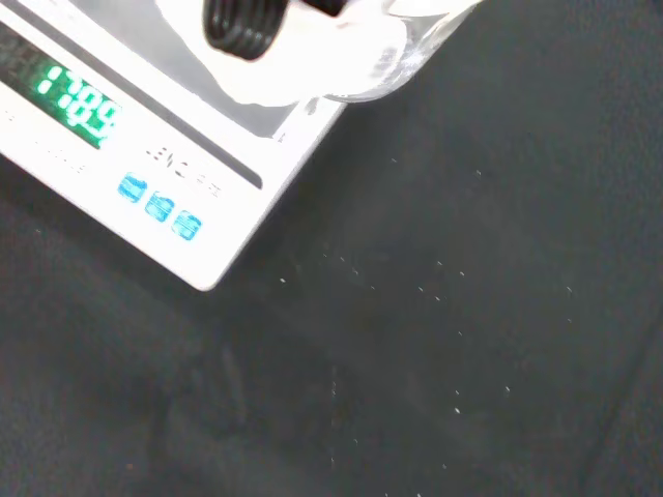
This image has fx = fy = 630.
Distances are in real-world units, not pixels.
A straight line from the spot at pixel (x=467, y=98) to the spot at pixel (x=478, y=228) would be 86 millimetres long.
Of the spot at pixel (x=556, y=149) and the spot at pixel (x=203, y=416), the more remote from the camera is the spot at pixel (x=556, y=149).
Of the spot at pixel (x=127, y=19) and the spot at pixel (x=478, y=228), the one farther from the camera is the spot at pixel (x=478, y=228).
The depth of the spot at pixel (x=467, y=98) is 413 millimetres.
